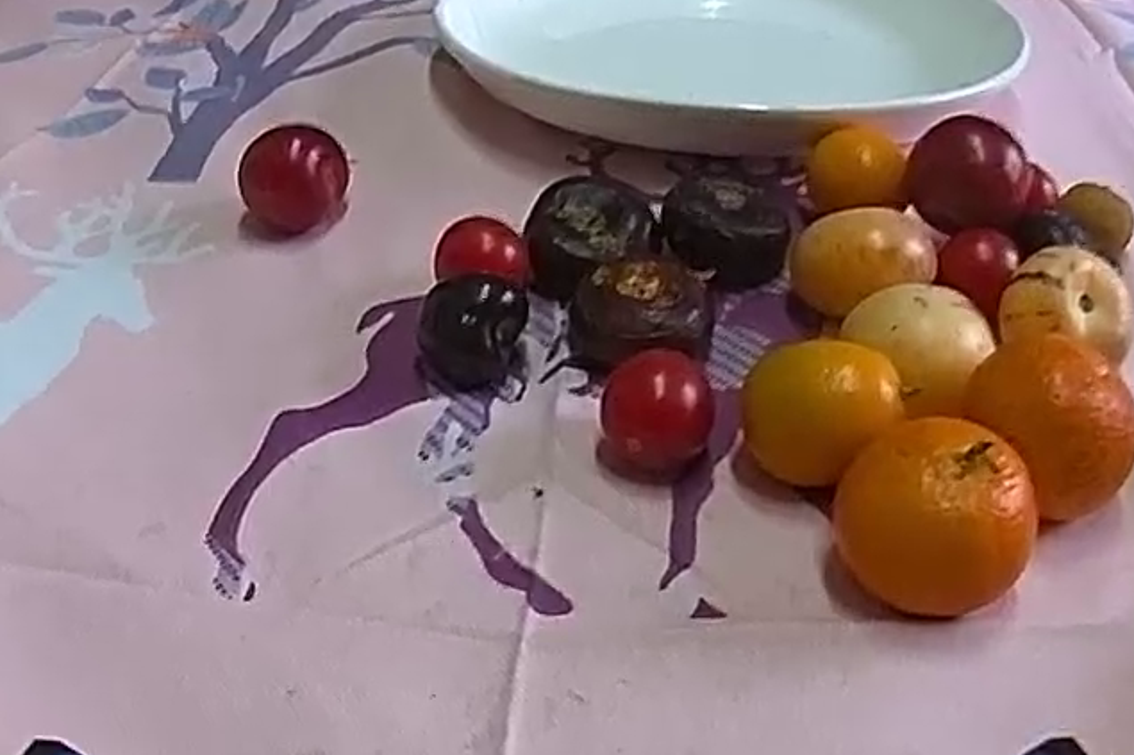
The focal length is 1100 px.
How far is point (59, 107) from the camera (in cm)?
48.3
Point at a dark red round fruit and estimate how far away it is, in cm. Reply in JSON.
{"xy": [295, 177], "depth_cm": 36.7}
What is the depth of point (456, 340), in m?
0.303
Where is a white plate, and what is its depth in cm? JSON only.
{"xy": [722, 41], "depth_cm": 48.1}
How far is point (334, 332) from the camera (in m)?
0.333
